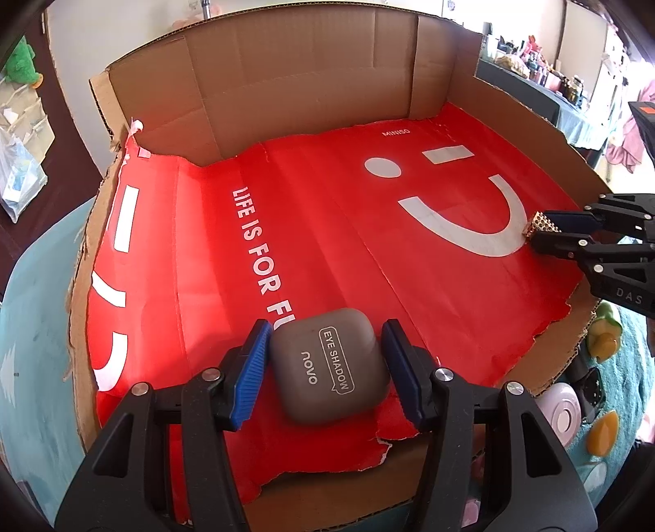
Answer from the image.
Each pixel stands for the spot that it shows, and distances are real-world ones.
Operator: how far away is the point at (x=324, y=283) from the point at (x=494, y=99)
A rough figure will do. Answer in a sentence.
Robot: The point at (x=494, y=99) and the point at (x=324, y=283) sit about 267mm from each other.
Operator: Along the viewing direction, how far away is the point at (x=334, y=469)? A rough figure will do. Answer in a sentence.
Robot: Relative to the camera, the point at (x=334, y=469) sits at a depth of 73mm.
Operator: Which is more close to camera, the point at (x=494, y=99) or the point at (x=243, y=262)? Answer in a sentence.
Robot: The nearer to the camera, of the point at (x=494, y=99) and the point at (x=243, y=262), is the point at (x=243, y=262).
